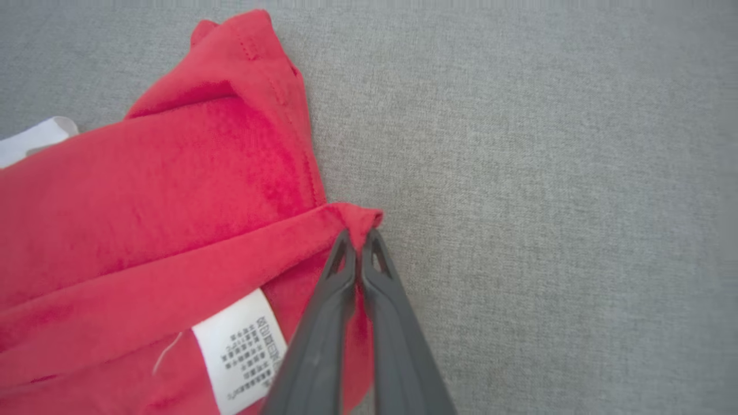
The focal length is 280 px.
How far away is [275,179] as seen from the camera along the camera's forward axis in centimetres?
12.8

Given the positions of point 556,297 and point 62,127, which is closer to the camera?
point 556,297

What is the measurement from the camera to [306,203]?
0.421 ft

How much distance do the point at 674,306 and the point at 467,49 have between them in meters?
0.165

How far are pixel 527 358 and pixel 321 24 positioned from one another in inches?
8.23

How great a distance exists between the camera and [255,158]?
12.8 cm

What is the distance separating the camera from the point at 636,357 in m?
0.117

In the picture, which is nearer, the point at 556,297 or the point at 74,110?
the point at 556,297

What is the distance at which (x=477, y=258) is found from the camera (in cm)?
12.8

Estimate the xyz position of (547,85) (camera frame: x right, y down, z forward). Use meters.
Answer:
(0.097, -0.079, 0.152)

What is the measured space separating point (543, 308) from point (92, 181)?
0.673 feet

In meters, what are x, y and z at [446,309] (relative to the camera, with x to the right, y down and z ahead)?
(0.034, 0.036, 0.124)

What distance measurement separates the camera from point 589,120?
14.6 centimetres

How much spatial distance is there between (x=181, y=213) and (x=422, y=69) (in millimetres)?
143

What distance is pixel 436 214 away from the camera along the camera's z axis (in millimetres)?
134

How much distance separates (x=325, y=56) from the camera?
0.160 m

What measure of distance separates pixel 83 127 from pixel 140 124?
69 mm

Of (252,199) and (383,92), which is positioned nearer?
(252,199)

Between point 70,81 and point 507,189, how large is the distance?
26.6cm

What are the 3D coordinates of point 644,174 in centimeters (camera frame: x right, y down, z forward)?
(13.8, -2.7, 13.7)

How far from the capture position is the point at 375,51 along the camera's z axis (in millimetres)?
161
